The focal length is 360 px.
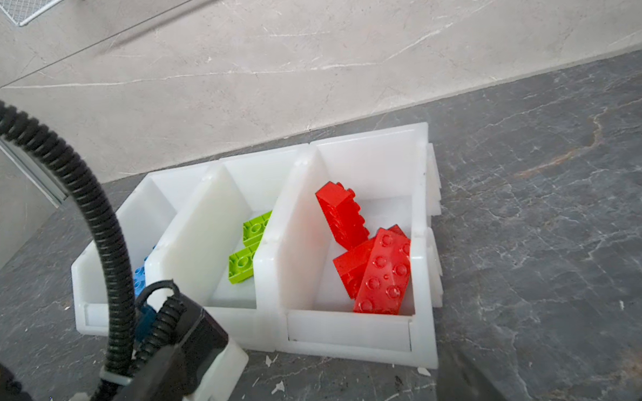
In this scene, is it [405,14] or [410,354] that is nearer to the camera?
[410,354]

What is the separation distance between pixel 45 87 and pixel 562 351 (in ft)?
2.702

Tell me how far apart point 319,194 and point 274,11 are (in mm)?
295

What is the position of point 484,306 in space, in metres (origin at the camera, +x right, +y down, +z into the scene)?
(0.120, 0.072, 0.282)

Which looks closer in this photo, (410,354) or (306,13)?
(410,354)

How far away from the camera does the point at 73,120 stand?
0.678 metres

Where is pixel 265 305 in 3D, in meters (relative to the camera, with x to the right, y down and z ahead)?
(-0.043, 0.073, 0.286)

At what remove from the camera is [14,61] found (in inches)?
24.18

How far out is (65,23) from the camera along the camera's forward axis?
550mm

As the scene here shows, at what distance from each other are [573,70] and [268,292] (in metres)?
0.426

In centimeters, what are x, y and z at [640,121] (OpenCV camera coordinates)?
(30.0, -7.1, 34.3)

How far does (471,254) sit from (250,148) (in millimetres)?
408

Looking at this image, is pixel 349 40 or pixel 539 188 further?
pixel 349 40

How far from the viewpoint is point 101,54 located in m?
0.575

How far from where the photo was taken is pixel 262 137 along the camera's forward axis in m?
0.627

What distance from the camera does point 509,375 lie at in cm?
24.8

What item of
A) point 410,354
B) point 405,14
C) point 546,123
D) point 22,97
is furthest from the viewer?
point 22,97

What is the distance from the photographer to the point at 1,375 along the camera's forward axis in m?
0.118

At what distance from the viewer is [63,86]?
633mm

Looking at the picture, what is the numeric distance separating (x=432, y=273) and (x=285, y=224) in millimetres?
119

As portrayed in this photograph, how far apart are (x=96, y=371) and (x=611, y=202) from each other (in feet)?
1.630

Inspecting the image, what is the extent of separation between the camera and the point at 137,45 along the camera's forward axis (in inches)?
21.77

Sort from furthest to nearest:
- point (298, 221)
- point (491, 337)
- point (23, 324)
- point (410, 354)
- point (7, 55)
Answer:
point (7, 55) → point (23, 324) → point (298, 221) → point (491, 337) → point (410, 354)
